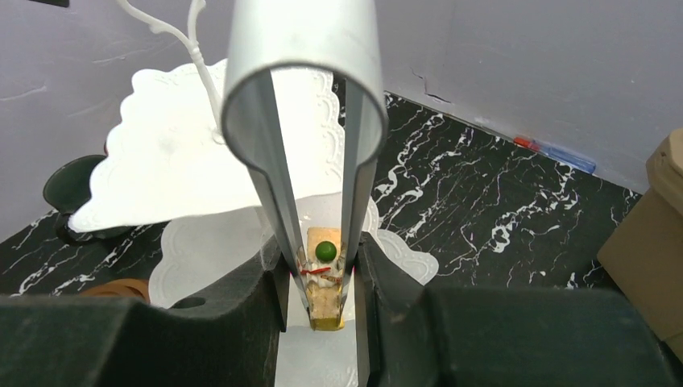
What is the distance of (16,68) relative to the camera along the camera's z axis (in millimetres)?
475

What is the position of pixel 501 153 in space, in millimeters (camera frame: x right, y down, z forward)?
(249, -68, 545)

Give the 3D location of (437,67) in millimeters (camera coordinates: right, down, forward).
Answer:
(165, -224, 601)

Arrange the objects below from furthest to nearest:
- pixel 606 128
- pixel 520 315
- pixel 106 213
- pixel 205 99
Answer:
pixel 606 128
pixel 205 99
pixel 106 213
pixel 520 315

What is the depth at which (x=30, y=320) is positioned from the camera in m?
0.032

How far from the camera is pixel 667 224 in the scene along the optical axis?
309 millimetres

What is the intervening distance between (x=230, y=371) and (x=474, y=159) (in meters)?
0.538

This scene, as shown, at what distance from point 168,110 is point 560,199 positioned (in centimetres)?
49.0

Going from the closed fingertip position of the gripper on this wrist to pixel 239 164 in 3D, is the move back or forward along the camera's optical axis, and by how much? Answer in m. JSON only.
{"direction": "forward", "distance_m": 0.058}

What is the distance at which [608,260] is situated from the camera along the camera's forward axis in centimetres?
39.3

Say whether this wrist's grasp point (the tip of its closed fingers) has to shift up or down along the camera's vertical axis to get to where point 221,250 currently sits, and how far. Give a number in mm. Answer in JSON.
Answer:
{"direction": "down", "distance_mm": 30}

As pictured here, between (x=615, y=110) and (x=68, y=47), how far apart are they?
2.544 feet

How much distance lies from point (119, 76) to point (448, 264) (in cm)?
59.7

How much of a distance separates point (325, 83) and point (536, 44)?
391mm

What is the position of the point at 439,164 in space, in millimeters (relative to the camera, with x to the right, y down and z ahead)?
(150, -51, 540)

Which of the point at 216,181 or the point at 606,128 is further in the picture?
the point at 606,128

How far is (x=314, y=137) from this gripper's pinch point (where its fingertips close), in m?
0.084

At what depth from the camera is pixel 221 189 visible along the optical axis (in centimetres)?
19.3

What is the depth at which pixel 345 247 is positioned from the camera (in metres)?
0.107

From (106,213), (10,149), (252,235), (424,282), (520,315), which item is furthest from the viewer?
(10,149)

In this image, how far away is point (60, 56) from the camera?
506 millimetres

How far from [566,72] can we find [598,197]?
0.578ft

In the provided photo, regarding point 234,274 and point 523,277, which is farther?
point 523,277

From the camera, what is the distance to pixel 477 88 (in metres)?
0.576

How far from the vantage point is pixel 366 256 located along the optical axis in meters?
0.108

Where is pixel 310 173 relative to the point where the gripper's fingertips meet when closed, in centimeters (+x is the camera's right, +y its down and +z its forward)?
(-0.9, -3.0, 4.2)

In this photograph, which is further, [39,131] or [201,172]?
[39,131]
